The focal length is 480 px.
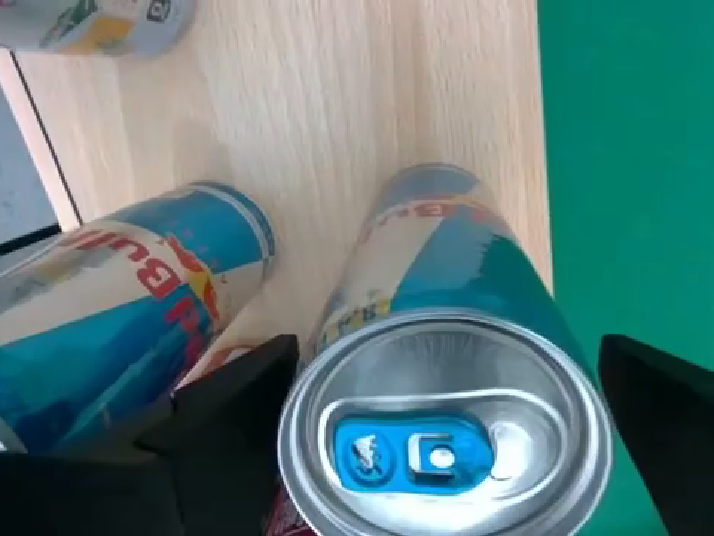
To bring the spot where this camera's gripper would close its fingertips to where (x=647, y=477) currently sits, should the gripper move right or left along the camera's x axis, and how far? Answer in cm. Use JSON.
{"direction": "right", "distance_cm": 3.3}

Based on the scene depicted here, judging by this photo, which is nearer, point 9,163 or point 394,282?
point 394,282

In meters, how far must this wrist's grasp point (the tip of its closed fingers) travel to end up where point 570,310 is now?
0.165

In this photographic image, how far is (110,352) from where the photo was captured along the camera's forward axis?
0.336ft

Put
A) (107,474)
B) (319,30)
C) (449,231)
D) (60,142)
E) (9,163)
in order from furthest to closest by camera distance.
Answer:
(9,163)
(60,142)
(319,30)
(449,231)
(107,474)

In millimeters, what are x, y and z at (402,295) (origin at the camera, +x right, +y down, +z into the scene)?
(7, 4, 75)

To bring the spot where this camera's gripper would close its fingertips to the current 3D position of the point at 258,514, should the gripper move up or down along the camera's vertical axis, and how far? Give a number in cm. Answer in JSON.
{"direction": "down", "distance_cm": 2.3}

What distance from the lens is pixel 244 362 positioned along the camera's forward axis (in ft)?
0.302

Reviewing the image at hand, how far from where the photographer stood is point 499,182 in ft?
0.599

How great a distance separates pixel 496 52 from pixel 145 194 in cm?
14.7

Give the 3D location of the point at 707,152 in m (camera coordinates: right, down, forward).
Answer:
(0.164, -0.054, 0.210)

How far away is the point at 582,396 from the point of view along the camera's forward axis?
66mm

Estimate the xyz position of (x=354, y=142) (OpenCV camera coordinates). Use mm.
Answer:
(0, -48, 186)

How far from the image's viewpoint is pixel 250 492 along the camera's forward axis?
0.272 feet

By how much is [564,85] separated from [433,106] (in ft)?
0.254

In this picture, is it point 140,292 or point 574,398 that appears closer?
point 574,398

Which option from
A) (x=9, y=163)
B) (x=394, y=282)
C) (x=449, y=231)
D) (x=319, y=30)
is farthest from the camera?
(x=9, y=163)

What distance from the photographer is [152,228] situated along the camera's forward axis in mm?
138

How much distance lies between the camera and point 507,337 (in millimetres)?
68

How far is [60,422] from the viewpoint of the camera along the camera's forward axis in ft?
0.288

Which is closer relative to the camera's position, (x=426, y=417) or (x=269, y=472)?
(x=426, y=417)

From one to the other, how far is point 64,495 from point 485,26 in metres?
0.176

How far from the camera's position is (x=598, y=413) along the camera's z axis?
0.066 m

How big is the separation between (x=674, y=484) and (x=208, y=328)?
0.377 feet

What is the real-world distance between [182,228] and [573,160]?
176 mm

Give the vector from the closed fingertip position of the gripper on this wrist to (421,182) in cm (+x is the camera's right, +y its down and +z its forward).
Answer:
(0.0, -4.7, 4.5)
